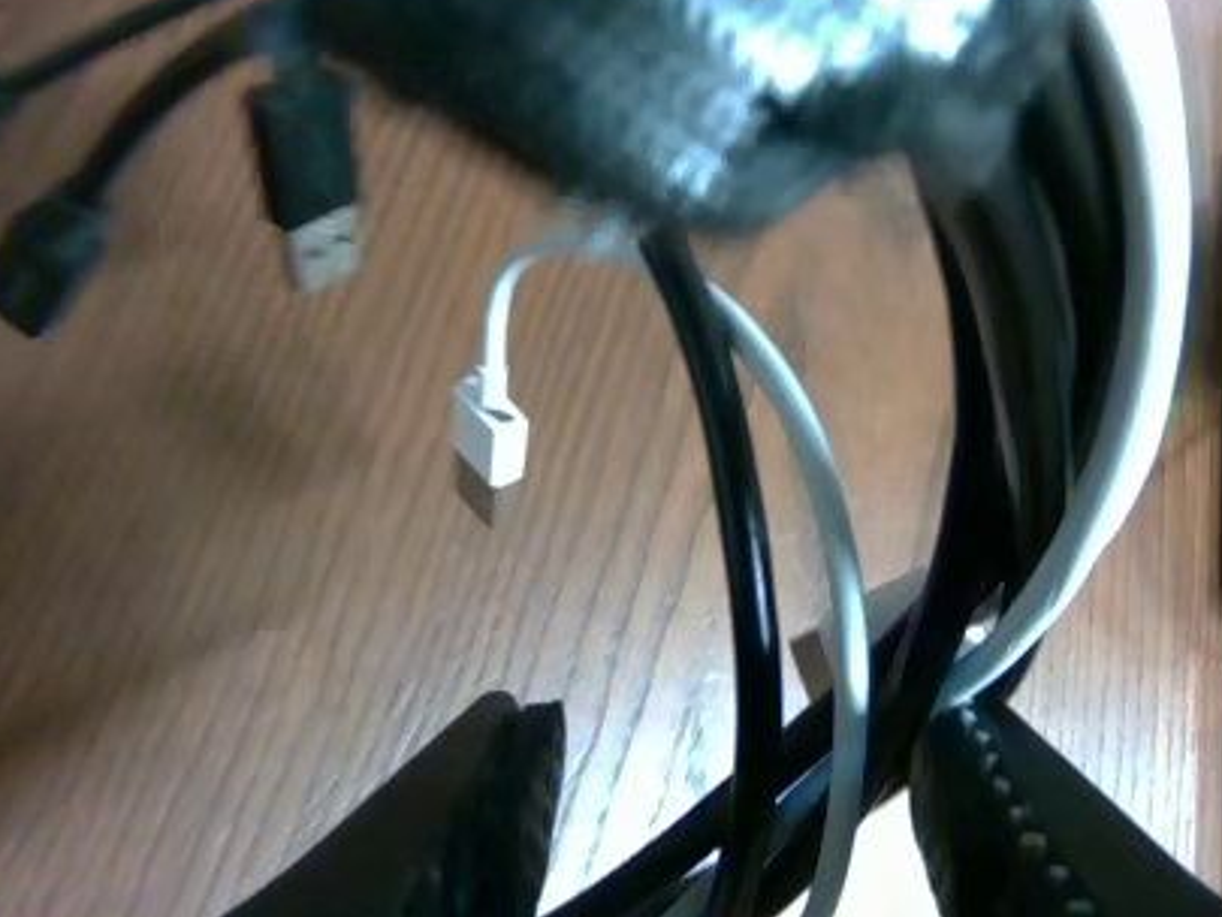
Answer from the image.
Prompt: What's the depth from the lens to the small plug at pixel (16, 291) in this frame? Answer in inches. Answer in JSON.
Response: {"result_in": 7.0}

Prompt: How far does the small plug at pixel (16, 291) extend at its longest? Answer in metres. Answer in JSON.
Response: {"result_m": 0.026}

